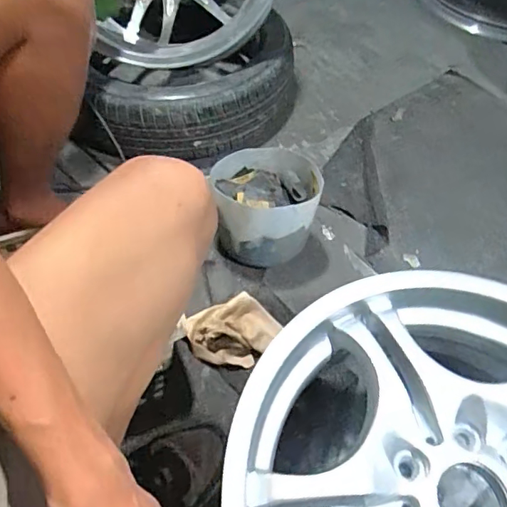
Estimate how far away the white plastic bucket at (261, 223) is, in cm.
81.8
